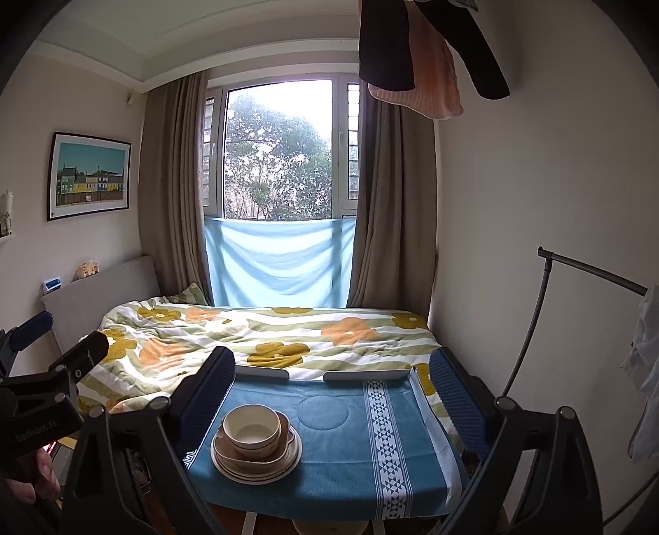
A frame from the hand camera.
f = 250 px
1. what is distance of the spot at (x=453, y=156) to the camera
I need it in feet. Roughly is fine.
approx. 4 feet
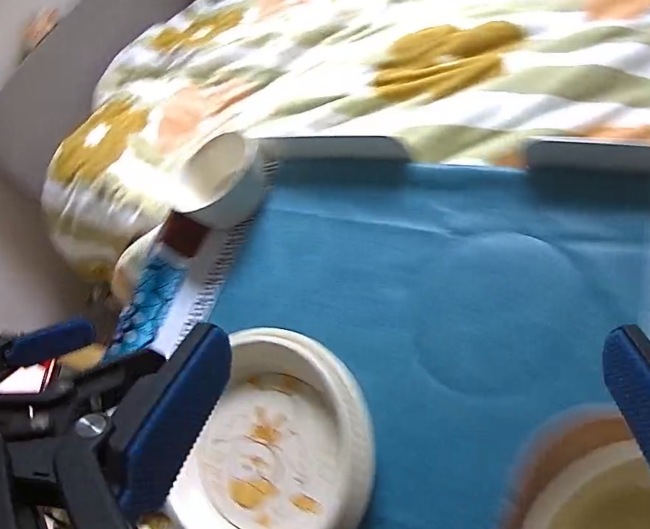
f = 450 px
2. what is distance of the spot at (x=435, y=447) to the camera
I need it in feet. Roughly is fine.
approx. 1 foot
